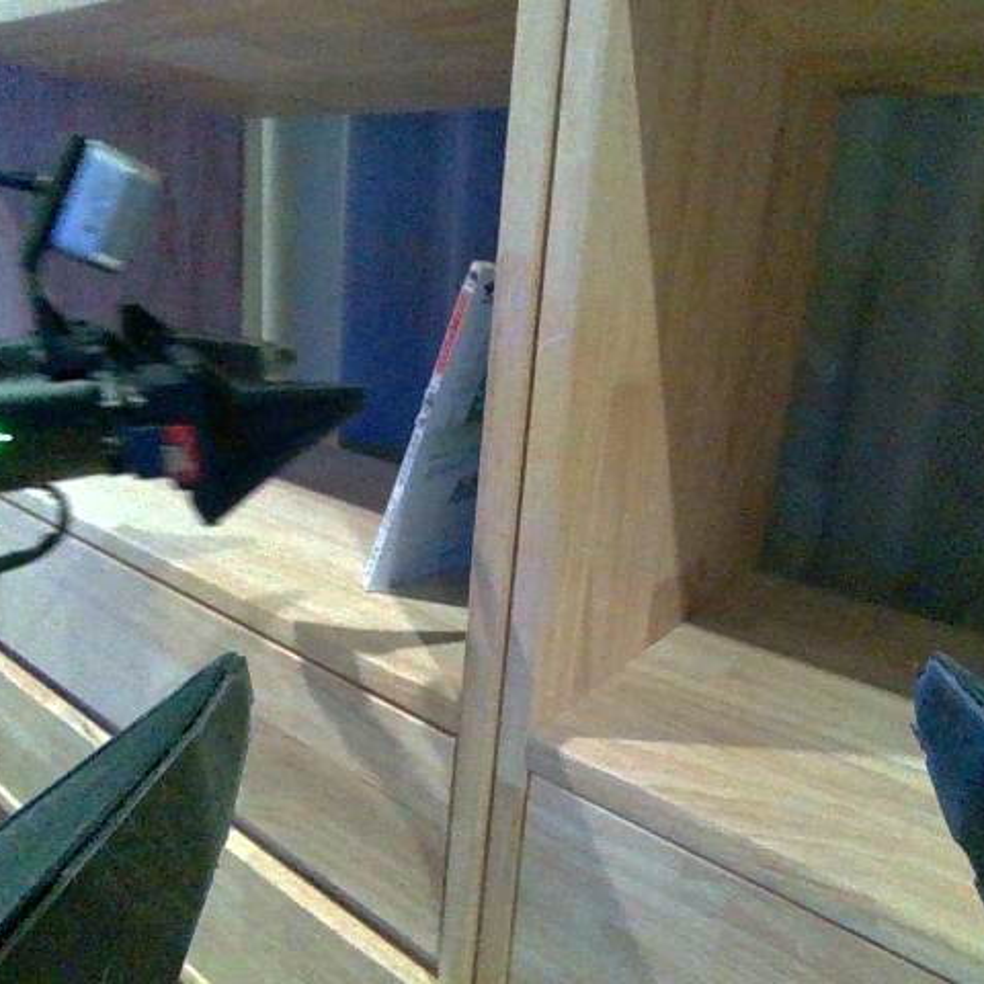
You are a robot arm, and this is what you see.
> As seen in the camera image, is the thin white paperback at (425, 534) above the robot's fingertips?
yes
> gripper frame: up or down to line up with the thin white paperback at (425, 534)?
down
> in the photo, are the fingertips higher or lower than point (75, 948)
higher
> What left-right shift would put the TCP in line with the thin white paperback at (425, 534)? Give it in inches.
2.4 left
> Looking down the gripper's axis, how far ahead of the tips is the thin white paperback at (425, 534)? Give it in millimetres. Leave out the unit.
337
